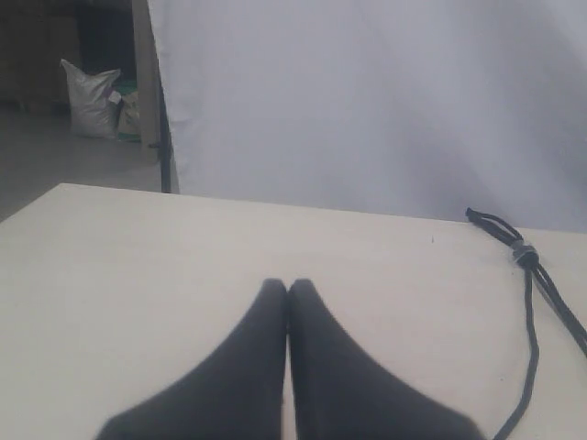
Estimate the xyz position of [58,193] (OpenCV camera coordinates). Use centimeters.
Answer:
(-33.8, -0.8, 66.0)

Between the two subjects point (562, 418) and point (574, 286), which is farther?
point (574, 286)

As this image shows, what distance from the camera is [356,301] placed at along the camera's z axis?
469mm

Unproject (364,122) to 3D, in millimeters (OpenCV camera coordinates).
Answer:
(131, -139, 813)

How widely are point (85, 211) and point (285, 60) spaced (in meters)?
0.42

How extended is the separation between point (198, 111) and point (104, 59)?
231.2 centimetres

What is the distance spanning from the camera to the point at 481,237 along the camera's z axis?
2.081 feet

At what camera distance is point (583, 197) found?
0.81 m

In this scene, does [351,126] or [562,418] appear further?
[351,126]

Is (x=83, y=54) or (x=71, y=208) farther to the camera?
(x=83, y=54)

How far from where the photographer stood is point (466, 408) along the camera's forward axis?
13.93 inches

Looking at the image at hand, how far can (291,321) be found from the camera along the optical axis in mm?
95

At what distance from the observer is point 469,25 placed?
0.73 metres

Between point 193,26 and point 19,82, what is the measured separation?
2761 millimetres

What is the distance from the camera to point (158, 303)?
447mm

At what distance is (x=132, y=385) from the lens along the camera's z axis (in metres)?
0.35

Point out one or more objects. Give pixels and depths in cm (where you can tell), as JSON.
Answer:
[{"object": "white sack", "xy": [88, 96], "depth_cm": 285.6}, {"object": "dark pole", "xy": [163, 137]}, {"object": "grey band", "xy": [523, 256]}]

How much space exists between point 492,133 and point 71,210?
0.68m
